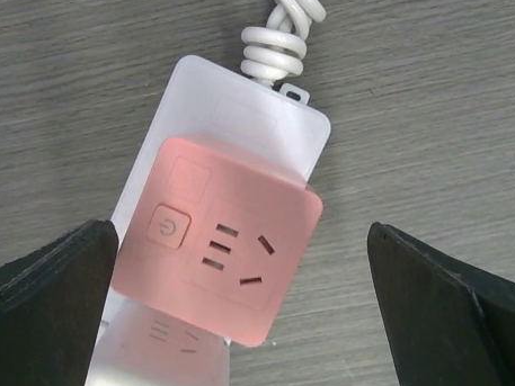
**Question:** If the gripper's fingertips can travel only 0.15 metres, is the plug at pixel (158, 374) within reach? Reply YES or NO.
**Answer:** YES.

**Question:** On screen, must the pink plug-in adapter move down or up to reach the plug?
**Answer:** Down.

